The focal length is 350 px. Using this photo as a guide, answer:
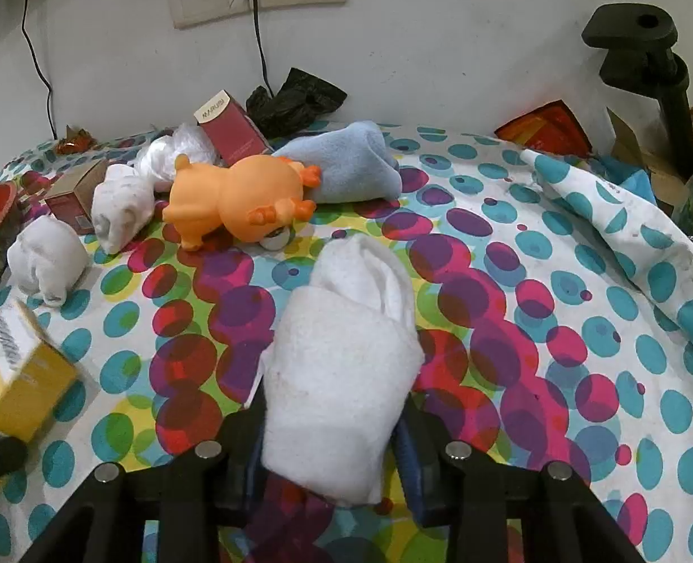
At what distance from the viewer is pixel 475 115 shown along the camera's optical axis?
0.29m

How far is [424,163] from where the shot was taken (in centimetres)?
24.5

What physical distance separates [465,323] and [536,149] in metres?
0.24

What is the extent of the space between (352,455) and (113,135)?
1.540ft

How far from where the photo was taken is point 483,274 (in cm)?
17.1

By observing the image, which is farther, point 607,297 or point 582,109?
point 582,109

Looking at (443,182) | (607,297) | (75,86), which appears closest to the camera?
(607,297)

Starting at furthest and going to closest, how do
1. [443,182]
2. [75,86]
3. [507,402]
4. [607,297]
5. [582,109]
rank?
[75,86] → [582,109] → [443,182] → [607,297] → [507,402]

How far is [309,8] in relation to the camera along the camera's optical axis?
0.763ft

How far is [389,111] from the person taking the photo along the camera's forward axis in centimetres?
30.4

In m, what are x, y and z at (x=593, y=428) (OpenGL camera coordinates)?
(0.108, -0.062, -0.112)

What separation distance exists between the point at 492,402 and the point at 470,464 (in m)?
0.07

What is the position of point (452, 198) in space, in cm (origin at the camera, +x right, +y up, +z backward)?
(6.9, 5.4, -21.5)

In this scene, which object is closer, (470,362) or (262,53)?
(470,362)

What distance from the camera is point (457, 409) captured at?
0.12 m

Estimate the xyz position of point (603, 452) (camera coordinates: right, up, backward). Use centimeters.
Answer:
(11.0, -7.0, -10.3)

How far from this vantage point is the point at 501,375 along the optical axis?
0.13 metres

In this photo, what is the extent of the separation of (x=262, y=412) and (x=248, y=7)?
1.069ft

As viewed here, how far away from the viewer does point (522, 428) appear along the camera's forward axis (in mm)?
117

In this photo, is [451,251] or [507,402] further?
[451,251]

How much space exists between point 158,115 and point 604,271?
17.65 inches

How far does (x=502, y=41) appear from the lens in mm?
229

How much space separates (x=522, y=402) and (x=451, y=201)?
134mm
